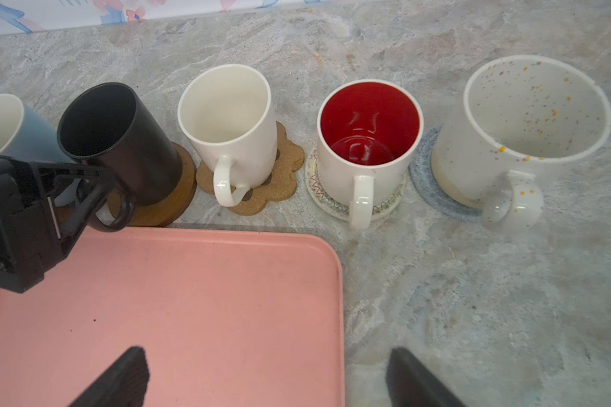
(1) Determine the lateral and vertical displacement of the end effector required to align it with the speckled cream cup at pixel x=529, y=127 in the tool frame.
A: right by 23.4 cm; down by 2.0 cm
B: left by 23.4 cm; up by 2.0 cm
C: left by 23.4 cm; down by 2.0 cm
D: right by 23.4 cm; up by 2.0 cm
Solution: D
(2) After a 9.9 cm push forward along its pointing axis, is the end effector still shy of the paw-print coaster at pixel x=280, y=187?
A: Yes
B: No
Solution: A
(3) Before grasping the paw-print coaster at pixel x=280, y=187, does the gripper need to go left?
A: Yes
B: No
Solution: B
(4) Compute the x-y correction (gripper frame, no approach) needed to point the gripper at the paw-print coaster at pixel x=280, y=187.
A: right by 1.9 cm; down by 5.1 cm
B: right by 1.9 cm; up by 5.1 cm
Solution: A
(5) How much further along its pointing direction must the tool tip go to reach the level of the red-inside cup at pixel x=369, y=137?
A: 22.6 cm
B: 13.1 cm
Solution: A
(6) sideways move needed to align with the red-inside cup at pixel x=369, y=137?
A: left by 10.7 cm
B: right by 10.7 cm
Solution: B
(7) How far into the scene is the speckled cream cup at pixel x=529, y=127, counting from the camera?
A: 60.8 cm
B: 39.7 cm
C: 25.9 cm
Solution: C
